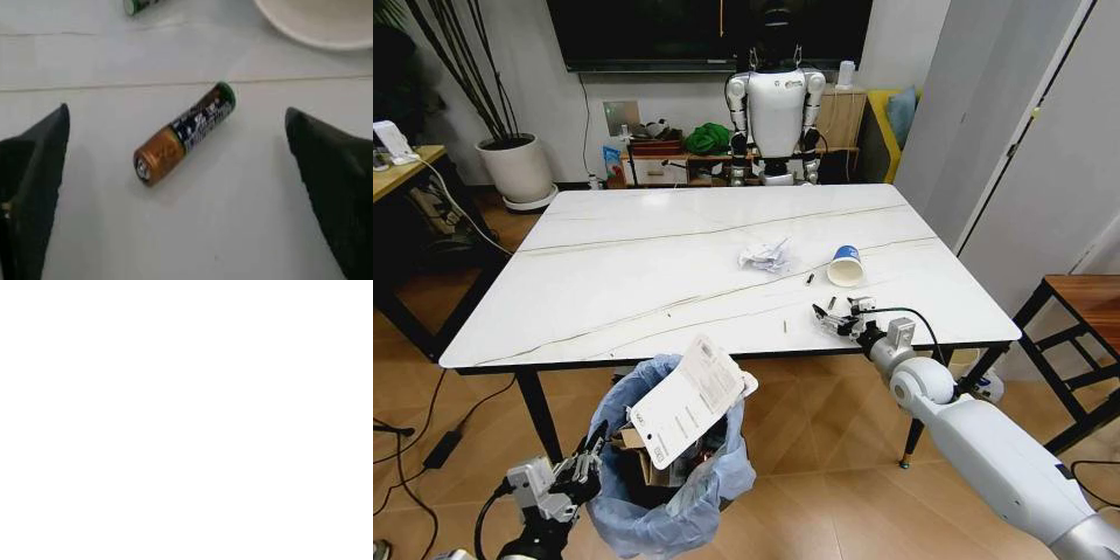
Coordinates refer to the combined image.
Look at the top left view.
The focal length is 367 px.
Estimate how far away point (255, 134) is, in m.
0.134
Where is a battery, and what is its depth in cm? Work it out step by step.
Location: (185, 134)
Edge pixels: (137, 174), (232, 91)
Size in pixels = √((232 − 137)² + (174 − 91)²) = 126 px
Real size ≈ 4.6 cm
Depth = focal length × real size / size in pixels = 367 × 4.6 / 126 = 13.4 cm
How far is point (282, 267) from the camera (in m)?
0.100
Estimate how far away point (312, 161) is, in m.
0.117
